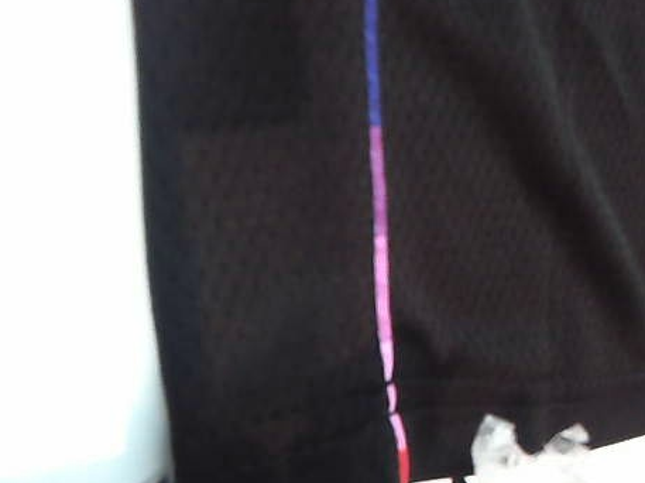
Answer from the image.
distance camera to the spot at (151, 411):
96 millimeters.
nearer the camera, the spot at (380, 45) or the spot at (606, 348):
The spot at (380, 45).
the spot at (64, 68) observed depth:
82 millimeters.
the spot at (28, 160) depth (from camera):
82 millimeters.
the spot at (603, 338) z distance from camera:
145 millimeters.
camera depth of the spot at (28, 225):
83 millimeters.
